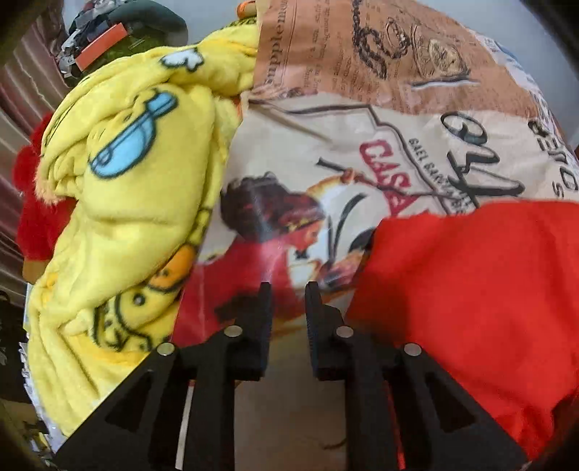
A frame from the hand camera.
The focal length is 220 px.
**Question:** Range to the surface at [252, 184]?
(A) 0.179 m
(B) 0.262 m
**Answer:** (A) 0.179 m

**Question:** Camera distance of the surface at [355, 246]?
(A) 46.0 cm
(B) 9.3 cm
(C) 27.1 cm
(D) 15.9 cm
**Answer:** (D) 15.9 cm

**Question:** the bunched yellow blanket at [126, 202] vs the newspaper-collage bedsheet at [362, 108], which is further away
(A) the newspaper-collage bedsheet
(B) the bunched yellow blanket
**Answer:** (A) the newspaper-collage bedsheet

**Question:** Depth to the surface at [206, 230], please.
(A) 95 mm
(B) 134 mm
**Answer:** (B) 134 mm

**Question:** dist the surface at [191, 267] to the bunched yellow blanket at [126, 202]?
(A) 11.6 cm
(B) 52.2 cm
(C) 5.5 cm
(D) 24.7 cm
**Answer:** (C) 5.5 cm

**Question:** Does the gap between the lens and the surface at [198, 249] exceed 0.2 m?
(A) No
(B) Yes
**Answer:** (A) No

